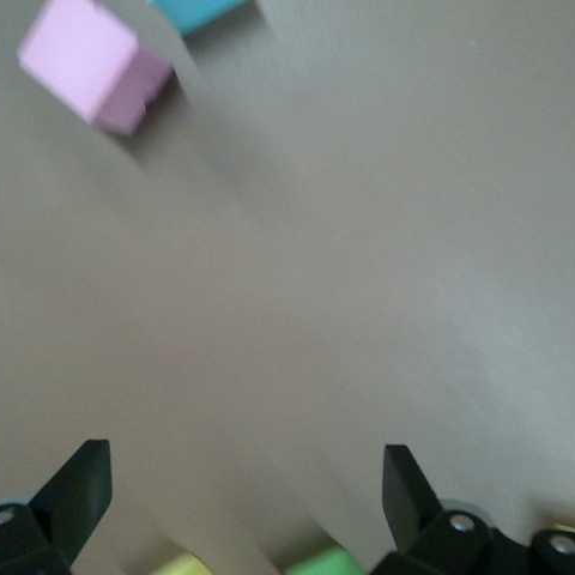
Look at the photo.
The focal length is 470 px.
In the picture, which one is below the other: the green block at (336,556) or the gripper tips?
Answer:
the green block at (336,556)
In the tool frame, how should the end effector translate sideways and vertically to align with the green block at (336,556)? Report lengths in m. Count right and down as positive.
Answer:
[+0.062, +0.192]
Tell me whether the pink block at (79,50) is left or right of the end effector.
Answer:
left
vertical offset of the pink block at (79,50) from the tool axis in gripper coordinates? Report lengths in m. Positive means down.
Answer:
-0.204
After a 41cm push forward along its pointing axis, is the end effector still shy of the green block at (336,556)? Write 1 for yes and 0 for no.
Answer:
0
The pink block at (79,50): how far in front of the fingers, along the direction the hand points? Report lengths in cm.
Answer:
14.6
